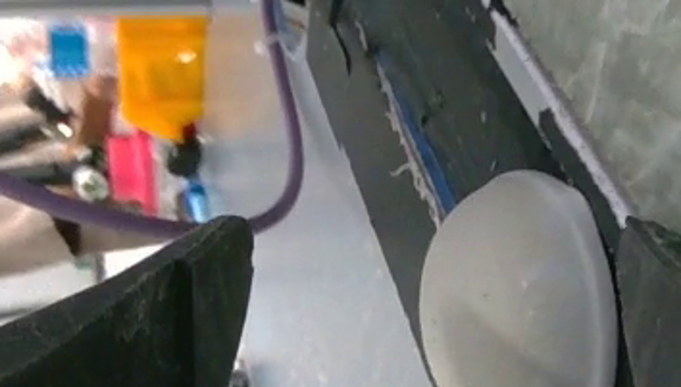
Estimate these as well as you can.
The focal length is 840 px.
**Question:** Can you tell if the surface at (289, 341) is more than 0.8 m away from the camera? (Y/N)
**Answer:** N

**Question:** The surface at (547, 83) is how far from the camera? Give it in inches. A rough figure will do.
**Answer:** 7 in

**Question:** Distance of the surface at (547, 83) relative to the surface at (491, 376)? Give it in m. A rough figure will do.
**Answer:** 0.06 m

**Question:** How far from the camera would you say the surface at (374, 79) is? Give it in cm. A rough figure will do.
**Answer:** 28 cm

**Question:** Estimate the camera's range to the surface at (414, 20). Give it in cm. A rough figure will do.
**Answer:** 25 cm

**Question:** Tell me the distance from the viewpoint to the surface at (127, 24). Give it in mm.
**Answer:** 759 mm

